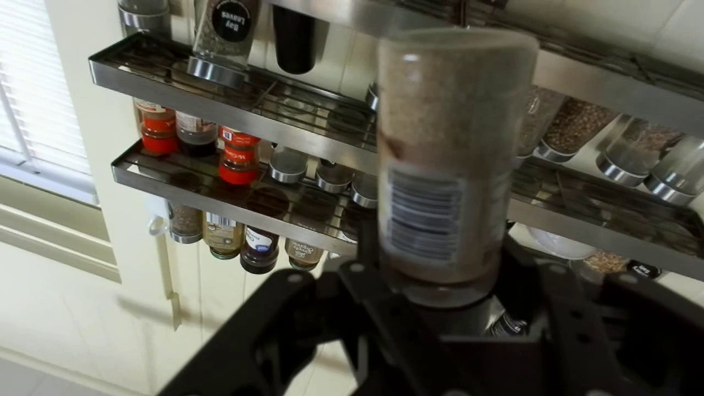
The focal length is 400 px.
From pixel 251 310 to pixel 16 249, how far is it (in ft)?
3.048

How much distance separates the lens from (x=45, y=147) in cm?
70.8

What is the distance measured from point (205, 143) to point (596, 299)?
1.419ft

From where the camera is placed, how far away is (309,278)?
0.385 feet

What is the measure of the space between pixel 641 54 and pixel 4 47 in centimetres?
80.0

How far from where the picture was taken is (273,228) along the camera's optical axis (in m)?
0.464

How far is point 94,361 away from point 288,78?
1126 millimetres

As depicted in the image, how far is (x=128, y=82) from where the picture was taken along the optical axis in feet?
1.230

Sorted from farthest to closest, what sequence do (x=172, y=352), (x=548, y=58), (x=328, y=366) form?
(x=172, y=352), (x=328, y=366), (x=548, y=58)

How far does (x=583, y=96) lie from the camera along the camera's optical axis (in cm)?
30.0

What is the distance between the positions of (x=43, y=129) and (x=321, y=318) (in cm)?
77.8

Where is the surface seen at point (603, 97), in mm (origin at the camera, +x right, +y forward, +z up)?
(182, 298, 76)

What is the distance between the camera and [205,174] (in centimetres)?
48.9

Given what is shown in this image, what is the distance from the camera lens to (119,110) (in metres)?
0.486

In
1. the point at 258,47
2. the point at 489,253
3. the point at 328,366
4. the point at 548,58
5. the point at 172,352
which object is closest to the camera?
the point at 489,253

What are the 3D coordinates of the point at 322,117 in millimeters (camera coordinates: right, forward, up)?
(-33, 404, 82)

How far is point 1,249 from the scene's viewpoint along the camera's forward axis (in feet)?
2.609

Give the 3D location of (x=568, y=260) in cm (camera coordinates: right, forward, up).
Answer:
(24.2, 45.9, -6.9)

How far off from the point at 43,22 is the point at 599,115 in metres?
0.677

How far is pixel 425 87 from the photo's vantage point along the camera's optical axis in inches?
4.13

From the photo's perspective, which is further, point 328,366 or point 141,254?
point 328,366

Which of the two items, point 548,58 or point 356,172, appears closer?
point 548,58

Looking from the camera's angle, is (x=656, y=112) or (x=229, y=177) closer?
(x=656, y=112)
